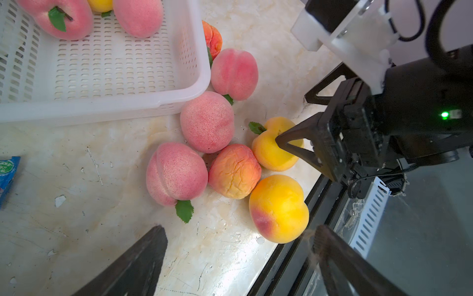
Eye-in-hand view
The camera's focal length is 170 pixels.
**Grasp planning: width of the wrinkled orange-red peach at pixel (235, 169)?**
6.2 cm

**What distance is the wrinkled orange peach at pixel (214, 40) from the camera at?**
28.8 cm

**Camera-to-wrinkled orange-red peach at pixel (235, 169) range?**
21.0 cm

